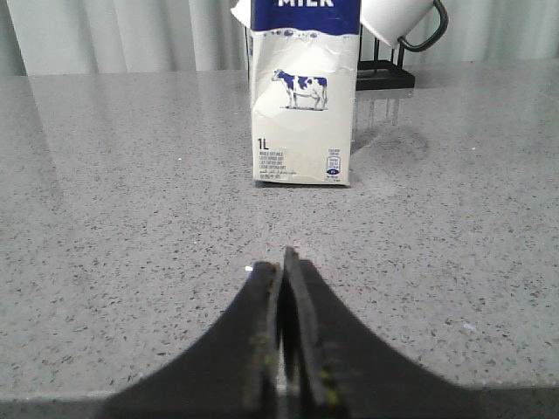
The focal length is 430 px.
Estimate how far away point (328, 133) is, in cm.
30.6
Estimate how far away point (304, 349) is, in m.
0.08
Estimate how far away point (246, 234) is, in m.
0.27
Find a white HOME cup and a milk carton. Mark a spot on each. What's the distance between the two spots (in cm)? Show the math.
White HOME cup: at (389, 19), depth ≈ 52.7 cm
Milk carton: at (306, 39), depth ≈ 28.0 cm
Difference across the image ≈ 16.1 cm
Depth difference = 52.7 - 28.0 = 24.7 cm
Total distance = √(difference across the image² + depth difference²) = √(16.1² + 24.7²) = 29.5 cm
